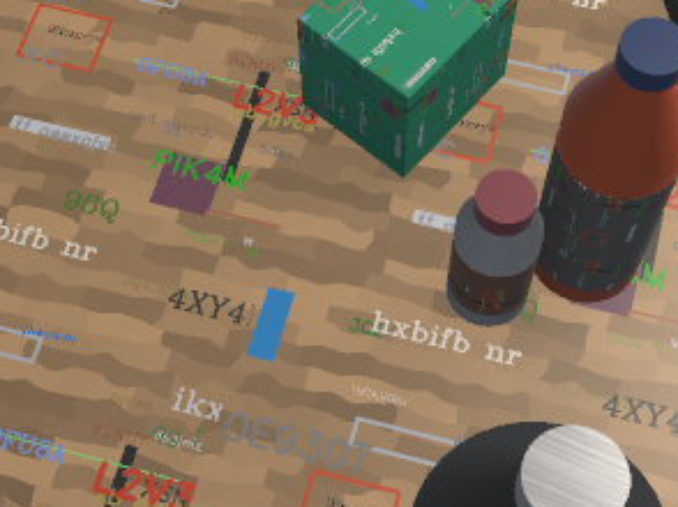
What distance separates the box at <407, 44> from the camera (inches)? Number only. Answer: 27.6
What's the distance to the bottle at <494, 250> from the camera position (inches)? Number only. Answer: 25.4
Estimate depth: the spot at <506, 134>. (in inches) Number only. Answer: 30.4
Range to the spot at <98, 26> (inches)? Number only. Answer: 31.9
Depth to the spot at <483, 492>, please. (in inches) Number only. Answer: 15.6
